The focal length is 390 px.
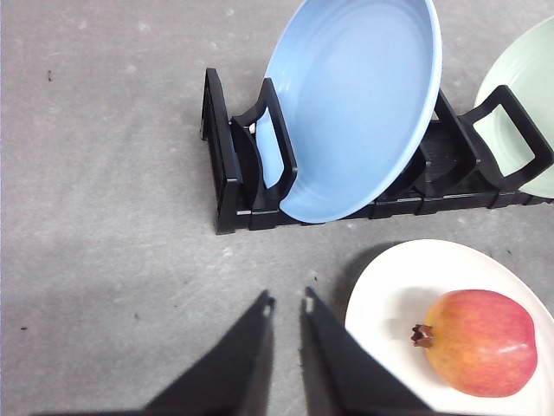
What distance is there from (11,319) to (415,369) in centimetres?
30.3

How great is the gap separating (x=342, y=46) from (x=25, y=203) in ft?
0.956

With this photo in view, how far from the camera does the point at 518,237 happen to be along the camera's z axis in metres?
0.426

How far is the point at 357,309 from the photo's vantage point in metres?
0.321

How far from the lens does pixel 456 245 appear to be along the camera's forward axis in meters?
0.369

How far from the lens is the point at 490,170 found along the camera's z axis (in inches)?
17.12

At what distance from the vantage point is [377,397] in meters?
0.072

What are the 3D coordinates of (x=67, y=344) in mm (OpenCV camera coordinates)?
(-152, 94, 272)

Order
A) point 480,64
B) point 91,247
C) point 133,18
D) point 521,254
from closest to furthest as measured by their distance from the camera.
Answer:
point 91,247, point 521,254, point 133,18, point 480,64

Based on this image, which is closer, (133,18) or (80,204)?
(80,204)

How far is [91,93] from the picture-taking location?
395mm

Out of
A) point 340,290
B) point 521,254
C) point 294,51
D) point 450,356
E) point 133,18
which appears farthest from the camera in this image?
point 133,18

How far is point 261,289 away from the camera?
0.328 meters

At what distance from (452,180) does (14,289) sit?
38.4cm

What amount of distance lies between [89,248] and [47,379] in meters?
0.096

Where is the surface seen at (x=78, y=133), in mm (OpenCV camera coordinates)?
(-195, -69, 367)

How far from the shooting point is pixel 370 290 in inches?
13.16

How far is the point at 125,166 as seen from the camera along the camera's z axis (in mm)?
359

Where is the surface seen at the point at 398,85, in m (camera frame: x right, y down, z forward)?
(0.078, -0.086, 0.279)

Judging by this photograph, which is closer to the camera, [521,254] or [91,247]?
[91,247]

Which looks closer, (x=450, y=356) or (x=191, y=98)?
(x=450, y=356)

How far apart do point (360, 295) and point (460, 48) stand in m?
0.460

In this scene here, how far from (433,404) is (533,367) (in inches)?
3.11
